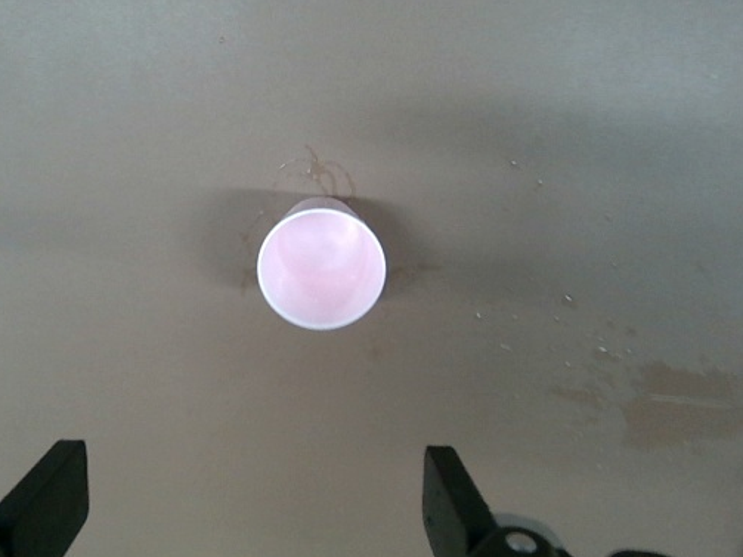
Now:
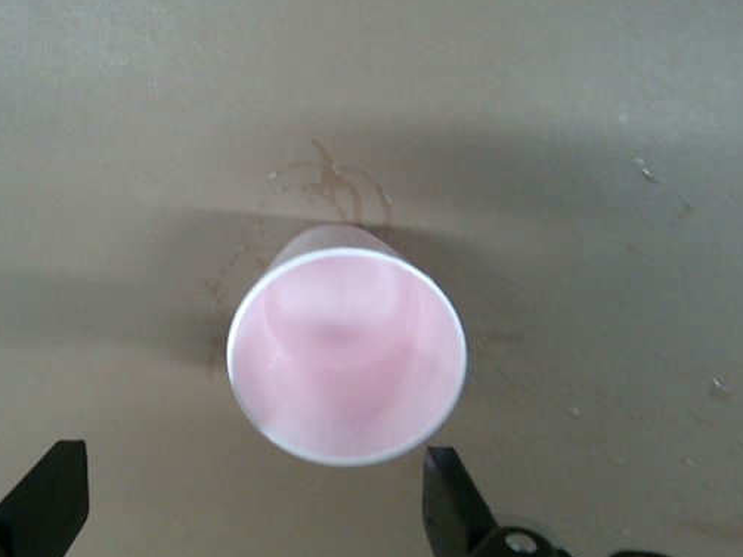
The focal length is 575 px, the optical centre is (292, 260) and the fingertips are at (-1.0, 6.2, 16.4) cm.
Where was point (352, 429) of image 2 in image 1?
[327, 312]
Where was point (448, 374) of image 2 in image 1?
[378, 279]
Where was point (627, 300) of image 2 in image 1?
[505, 242]
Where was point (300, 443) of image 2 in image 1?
[298, 318]
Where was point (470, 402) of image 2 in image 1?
[408, 309]
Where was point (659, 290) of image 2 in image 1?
[526, 235]
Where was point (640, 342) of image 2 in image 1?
[516, 269]
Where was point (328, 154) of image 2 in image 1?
[315, 153]
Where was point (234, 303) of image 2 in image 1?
[258, 245]
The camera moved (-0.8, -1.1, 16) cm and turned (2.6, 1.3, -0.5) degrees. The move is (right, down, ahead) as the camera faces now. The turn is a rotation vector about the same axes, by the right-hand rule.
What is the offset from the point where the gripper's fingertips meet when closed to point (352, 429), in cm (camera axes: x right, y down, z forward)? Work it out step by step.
Match in image 1: (327, 312)
Lens distortion: small
With the camera's turn undone = (327, 312) rotated by (-2.6, -1.3, 0.5) degrees = (313, 339)
Parallax in y = 339 - 429 = -90 px
Pixels from centre = 339 - 260 = 79 px
Depth = (focal length × move down - pixels from centre × move ahead) / parallax = (575 × (-1.1) - 79 × 16) / (-90) = (-632.5 - 1264) / (-90) = -1896.5 / (-90) = 21.1 cm
Right of the camera = (x - centre x) × depth / focal length = (352 - 292) × 21.1 / 575 = 2.2 cm
Down from the camera = (y - centre y) × depth / focal length = (429 - 260) × 21.1 / 575 = 6.2 cm
From the fingertips = (right, down, depth) - fingertips = (2.2, 6.2, 21.1) - (-1.0, 6.2, 16.4) = (3.2, 0.0, 4.7) cm
Between the fingers? no
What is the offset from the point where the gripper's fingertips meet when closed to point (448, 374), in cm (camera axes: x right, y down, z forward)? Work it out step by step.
Match in image 1: (378, 279)
Lens distortion: small
With the camera's turn undone = (378, 279) rotated by (-2.6, -1.3, 0.5) degrees = (365, 306)
Parallax in x = 365 - 448 = -83 px
Pixels from centre = 365 - 292 = 73 px
Depth = (focal length × move right - pixels from centre × move ahead) / parallax = (575 × (-0.8) - 73 × 16) / (-83) = (-460 - 1168) / (-83) = -1628 / (-83) = 19.6 cm
Right of the camera = (x - centre x) × depth / focal length = (448 - 292) × 19.6 / 575 = 5.3 cm
Down from the camera = (y - centre y) × depth / focal length = (374 - 260) × 19.6 / 575 = 3.9 cm
From the fingertips = (right, down, depth) - fingertips = (5.3, 3.9, 19.6) - (-1.0, 6.2, 16.4) = (6.3, -2.3, 3.2) cm
Between the fingers? no
